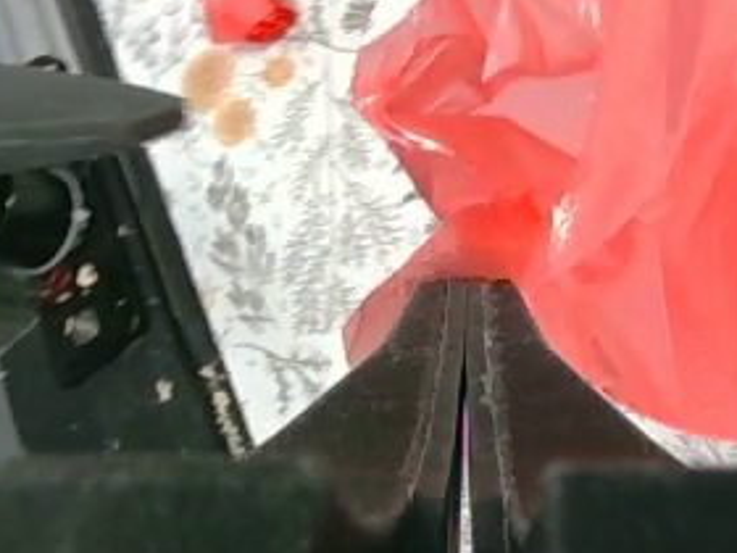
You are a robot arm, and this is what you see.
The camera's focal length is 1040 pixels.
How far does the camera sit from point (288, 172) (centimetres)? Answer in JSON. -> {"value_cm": 56.9}
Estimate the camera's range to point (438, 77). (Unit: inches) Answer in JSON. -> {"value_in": 5.9}
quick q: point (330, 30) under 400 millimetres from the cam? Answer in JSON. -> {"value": false}
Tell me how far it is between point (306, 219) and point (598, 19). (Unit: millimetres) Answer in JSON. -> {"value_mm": 414}
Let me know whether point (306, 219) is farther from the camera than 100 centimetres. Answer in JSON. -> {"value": false}
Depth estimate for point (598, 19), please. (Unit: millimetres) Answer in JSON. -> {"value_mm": 145}
